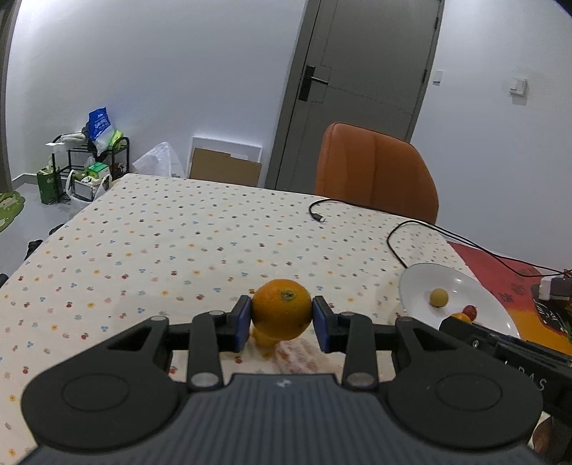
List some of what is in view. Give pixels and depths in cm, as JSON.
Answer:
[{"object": "table", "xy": [172, 236], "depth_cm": 33.5}, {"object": "white plate", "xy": [425, 277], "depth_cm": 32.9}]

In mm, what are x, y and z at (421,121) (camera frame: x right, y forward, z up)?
(917, 1472, 778)

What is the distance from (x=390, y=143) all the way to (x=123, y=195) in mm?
713

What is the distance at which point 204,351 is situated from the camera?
7.3cm

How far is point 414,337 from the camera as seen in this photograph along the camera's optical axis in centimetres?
8.0

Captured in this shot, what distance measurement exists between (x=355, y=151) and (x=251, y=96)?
1.11 metres

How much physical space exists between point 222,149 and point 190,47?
0.73 meters

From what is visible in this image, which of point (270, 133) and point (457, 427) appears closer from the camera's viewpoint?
point (457, 427)

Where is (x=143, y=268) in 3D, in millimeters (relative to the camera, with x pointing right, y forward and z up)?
(-159, 273, -33)

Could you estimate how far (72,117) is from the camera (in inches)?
53.85

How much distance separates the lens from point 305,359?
0.20 metres

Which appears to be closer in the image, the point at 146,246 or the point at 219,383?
the point at 219,383

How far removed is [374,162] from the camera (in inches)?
27.90

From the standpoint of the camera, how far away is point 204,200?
0.44m

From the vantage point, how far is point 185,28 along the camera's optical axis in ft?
3.87

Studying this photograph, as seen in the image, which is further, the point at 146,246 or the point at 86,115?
the point at 86,115

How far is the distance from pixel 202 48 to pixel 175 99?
37.9 centimetres

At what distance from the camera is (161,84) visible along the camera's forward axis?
1.36 metres
